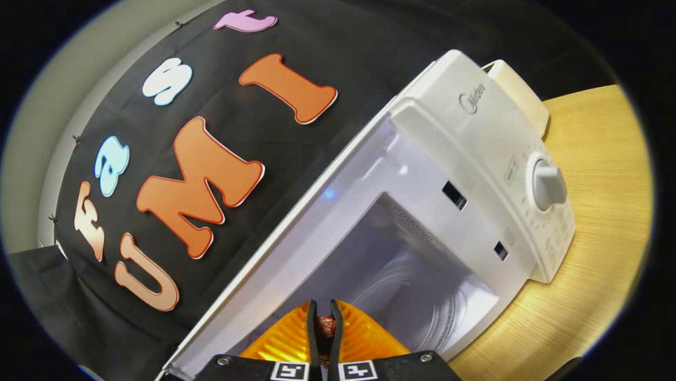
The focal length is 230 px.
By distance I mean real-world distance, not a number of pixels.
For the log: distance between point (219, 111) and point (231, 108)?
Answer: ~3.8 centimetres
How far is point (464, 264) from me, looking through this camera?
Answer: 13.1 centimetres.
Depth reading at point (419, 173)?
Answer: The depth is 11.8 centimetres.
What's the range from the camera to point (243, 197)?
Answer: Approximately 51.3 centimetres.
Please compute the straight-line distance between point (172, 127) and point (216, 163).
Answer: It's about 21.6 centimetres.
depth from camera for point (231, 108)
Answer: Point (231, 108) sits about 51.6 centimetres away.
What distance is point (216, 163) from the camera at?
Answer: Depth: 50.5 centimetres.
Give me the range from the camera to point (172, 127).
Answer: About 49.0 centimetres.
